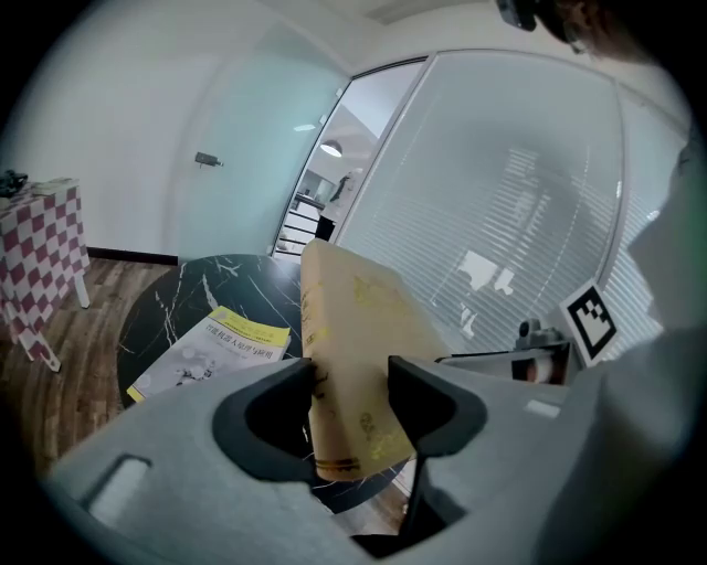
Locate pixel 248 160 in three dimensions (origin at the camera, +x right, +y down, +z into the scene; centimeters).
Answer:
(-85.7, -96.7, 104.9)

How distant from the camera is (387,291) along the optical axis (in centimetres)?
17.0

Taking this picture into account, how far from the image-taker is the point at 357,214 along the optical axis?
2.892 feet

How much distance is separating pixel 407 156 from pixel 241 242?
1539 mm

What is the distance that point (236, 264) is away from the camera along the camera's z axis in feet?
1.67

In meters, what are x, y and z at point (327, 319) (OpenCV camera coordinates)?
(-0.018, 0.028, 0.114)

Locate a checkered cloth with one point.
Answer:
(43,237)

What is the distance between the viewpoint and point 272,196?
1.37 m

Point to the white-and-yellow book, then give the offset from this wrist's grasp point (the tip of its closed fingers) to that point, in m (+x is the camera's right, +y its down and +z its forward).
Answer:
(211, 351), offset (-0.256, 0.073, 0.116)

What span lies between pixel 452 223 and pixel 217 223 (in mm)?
1686

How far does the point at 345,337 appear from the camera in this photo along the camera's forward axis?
11.2cm

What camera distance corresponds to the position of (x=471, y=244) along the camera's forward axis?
20.51 inches

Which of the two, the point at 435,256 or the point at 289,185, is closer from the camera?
the point at 435,256

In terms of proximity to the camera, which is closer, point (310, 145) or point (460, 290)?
point (460, 290)

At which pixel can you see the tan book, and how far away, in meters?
(355,353), 0.108 meters

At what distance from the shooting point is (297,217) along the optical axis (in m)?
1.85

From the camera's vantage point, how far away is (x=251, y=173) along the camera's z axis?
3.708 feet

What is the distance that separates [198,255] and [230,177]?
74.5cm

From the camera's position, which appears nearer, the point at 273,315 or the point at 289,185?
the point at 273,315

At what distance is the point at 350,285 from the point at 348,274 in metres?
0.01
